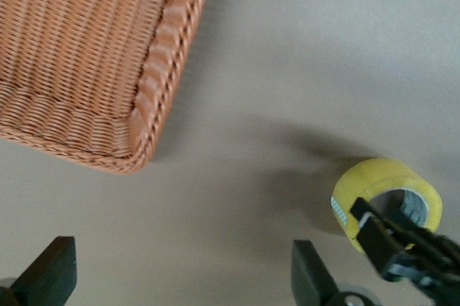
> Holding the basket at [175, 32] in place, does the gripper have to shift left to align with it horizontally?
yes
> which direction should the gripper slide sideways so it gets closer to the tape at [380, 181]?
right
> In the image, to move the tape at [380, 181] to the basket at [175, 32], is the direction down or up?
up
